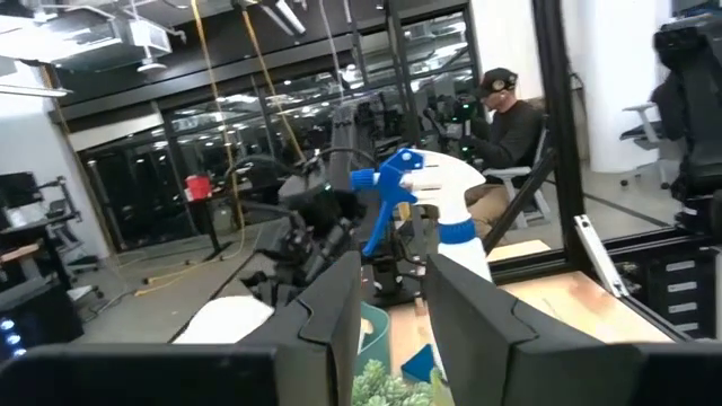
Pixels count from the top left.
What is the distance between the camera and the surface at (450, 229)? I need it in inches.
The camera is 12.6 in from the surface at (450, 229).
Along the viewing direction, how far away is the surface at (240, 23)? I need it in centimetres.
Maybe 435.2 cm.
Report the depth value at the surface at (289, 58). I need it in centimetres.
I'd say 439.3 cm.
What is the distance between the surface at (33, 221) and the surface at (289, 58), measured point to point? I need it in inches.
About 122.4 in.
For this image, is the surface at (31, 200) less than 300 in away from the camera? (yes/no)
Yes
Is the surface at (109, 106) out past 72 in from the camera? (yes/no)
Yes
